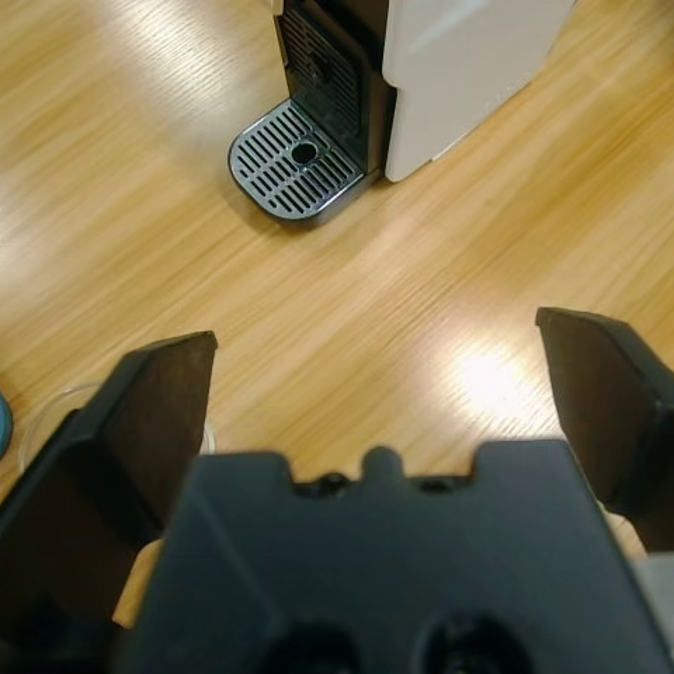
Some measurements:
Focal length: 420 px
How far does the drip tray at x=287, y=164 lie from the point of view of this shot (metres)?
Depth: 0.302 metres.
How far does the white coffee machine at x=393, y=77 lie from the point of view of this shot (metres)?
Depth: 0.221 metres.
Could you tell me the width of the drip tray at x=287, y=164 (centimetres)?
8.3 centimetres, roughly.
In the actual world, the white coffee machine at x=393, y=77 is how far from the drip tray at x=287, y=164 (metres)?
That's roughly 0.109 metres.
